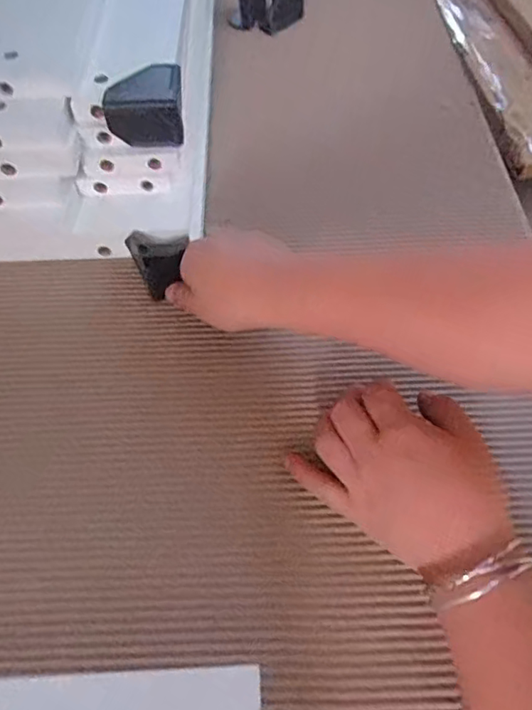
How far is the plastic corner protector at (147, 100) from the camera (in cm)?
46.6
